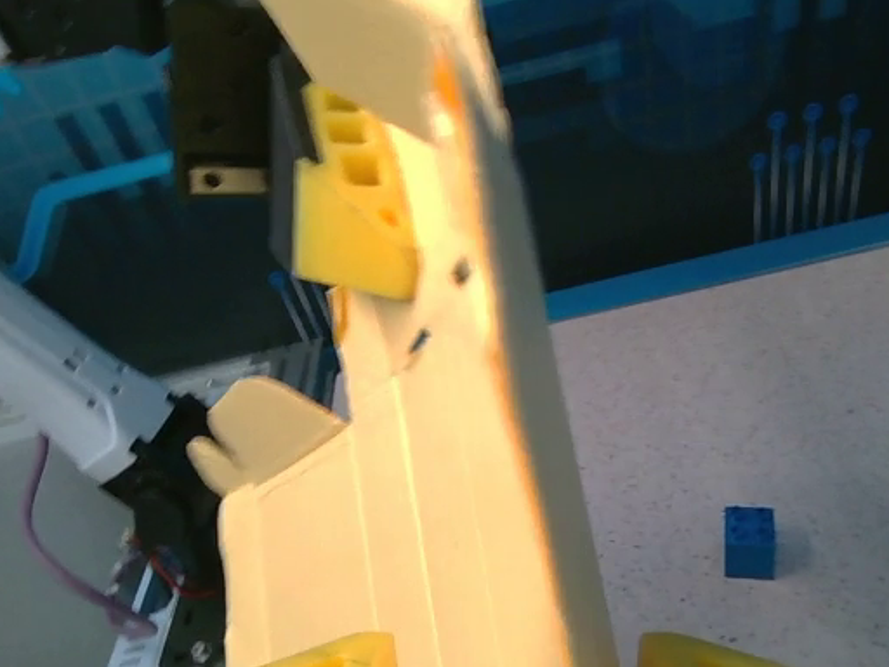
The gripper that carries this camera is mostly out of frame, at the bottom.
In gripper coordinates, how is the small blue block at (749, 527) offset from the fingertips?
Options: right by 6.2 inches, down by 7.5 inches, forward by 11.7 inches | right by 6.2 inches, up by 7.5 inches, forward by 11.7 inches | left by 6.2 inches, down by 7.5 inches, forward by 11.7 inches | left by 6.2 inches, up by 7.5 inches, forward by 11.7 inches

right by 6.2 inches, down by 7.5 inches, forward by 11.7 inches

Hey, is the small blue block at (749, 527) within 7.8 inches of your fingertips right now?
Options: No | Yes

No

